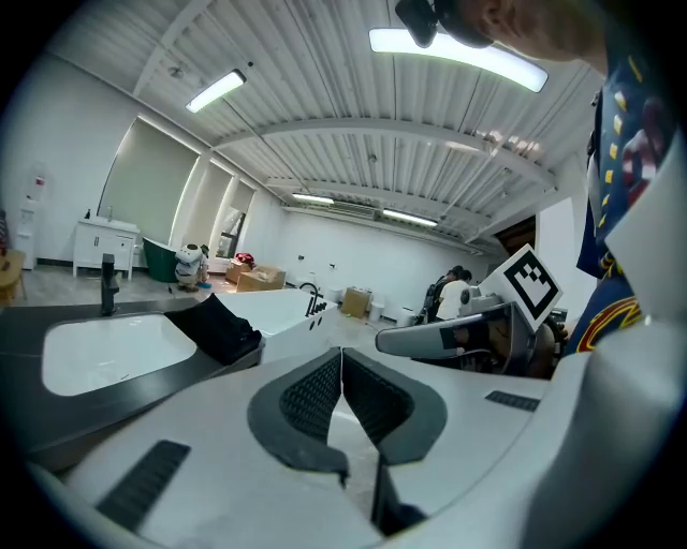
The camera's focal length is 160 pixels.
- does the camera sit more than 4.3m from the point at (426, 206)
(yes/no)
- No
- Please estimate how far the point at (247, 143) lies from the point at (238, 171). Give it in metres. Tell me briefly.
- Roughly 1.14m.
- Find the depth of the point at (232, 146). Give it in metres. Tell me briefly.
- 2.63m.
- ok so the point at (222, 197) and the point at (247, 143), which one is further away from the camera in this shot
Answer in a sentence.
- The point at (222, 197) is further.
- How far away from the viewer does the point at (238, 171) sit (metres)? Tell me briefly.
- Maybe 3.36m.
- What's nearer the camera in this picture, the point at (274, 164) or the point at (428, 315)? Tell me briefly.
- The point at (428, 315), it seems.
